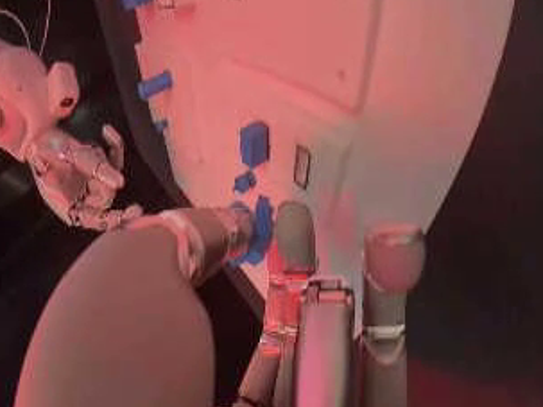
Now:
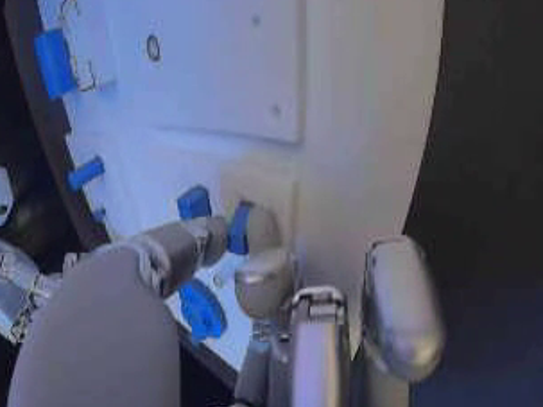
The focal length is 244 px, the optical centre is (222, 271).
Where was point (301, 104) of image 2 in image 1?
[365, 78]
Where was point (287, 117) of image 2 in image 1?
[350, 84]
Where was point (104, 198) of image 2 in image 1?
[169, 111]
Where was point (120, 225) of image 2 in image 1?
[181, 140]
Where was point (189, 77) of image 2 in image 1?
[266, 23]
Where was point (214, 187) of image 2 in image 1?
[275, 127]
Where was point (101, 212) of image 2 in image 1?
[163, 124]
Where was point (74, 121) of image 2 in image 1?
[146, 33]
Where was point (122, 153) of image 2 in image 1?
[193, 74]
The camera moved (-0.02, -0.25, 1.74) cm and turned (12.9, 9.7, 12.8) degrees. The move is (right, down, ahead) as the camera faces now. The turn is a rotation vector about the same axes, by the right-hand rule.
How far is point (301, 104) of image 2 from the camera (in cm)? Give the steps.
Same point in image 1: (365, 78)
Lens distortion: too large to triangulate
Estimated depth ~ 8.9 cm
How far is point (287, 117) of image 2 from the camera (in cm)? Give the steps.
Same point in image 1: (350, 84)
Lens distortion: too large to triangulate
Estimated depth ~ 9.3 cm
